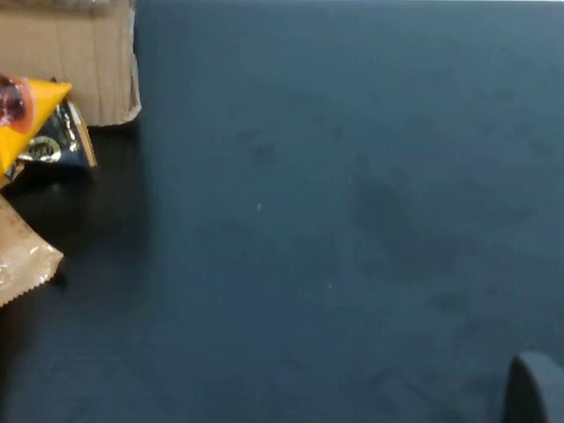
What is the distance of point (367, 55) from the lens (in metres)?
0.59

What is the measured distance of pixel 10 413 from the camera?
32.7cm

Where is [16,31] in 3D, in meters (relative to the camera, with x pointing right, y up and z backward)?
(-0.147, 0.100, -0.412)

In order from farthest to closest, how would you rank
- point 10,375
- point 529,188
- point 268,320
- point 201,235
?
point 529,188
point 201,235
point 268,320
point 10,375

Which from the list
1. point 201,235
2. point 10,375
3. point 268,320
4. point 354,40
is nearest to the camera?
point 10,375

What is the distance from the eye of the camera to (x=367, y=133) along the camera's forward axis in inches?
20.05

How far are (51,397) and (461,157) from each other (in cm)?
30.5

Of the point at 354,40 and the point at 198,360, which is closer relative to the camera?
the point at 198,360

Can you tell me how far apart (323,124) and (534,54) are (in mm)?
220

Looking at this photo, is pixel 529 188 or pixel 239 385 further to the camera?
pixel 529 188

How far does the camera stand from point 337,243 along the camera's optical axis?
426 millimetres

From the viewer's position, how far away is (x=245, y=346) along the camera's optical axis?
14.45 inches

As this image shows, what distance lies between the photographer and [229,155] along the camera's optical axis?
47.4cm

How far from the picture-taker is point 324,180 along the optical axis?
1.531ft

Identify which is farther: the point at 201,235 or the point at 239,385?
the point at 201,235

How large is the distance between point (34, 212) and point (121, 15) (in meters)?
0.12

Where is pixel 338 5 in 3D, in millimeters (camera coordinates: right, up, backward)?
(48, 177, -641)

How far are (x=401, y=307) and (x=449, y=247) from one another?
0.06m

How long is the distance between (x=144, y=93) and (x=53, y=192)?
0.378 ft

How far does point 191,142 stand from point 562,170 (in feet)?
0.81

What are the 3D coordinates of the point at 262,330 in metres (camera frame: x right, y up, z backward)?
(-0.010, -0.060, -0.375)

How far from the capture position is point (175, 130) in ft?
1.59

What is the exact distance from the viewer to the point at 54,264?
38.4cm
